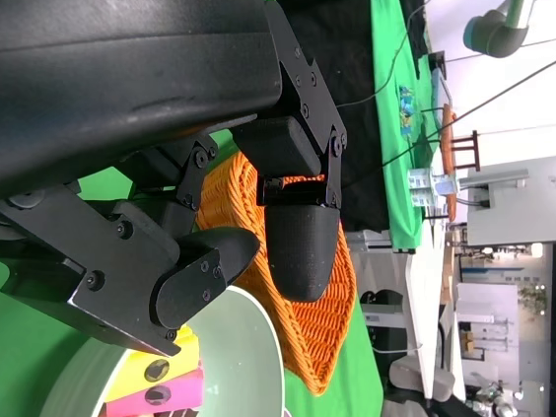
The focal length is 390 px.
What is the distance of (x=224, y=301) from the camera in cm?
30.1

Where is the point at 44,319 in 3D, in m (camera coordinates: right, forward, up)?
(-0.153, 0.256, -0.073)

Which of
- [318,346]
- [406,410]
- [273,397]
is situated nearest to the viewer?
[273,397]

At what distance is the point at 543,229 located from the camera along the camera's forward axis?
4.014ft

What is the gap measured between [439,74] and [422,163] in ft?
2.328

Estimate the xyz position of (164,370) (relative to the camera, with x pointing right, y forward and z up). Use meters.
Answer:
(-0.077, 0.263, -0.110)

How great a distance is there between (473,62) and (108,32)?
2.186 m

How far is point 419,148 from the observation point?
1124 millimetres

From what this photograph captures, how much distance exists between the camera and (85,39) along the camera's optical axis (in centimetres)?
5.8

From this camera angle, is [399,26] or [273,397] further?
[399,26]

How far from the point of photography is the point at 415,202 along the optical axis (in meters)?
1.038

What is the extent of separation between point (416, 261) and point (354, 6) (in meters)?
0.770

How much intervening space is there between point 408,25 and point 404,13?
0.033m

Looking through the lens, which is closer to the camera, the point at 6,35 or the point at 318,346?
the point at 6,35

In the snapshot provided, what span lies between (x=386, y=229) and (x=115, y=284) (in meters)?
1.028

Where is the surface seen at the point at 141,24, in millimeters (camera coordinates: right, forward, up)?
(-23, 65, 31)

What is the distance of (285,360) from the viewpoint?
40.6 cm

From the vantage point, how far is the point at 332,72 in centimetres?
88.6

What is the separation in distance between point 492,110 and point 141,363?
7.048 feet

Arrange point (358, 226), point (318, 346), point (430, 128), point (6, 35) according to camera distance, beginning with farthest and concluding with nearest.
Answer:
point (430, 128), point (358, 226), point (318, 346), point (6, 35)

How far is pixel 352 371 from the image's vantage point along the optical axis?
29.35 inches

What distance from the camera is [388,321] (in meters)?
1.348

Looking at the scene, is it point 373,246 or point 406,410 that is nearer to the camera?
point 373,246
